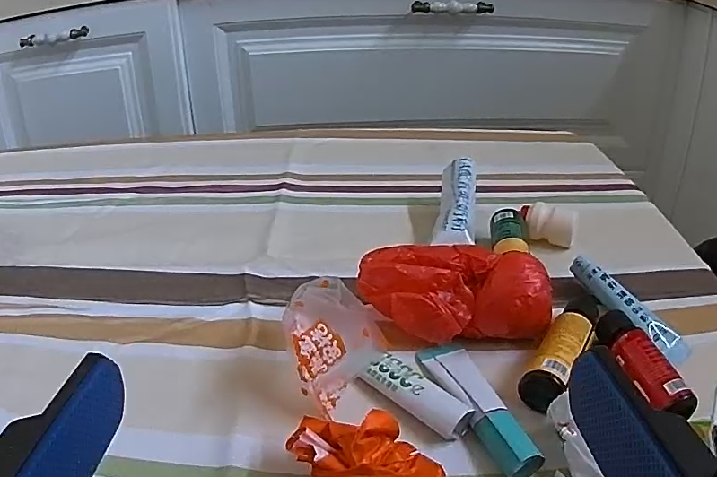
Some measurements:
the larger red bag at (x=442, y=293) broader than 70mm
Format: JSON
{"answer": false}

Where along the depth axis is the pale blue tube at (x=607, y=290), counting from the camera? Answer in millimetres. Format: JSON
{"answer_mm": 279}

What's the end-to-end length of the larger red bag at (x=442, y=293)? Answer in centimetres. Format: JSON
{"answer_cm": 9.6}

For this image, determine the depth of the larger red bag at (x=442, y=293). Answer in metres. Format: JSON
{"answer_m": 0.265}

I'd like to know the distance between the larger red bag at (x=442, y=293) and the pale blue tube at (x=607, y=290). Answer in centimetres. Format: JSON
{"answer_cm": 9.9}

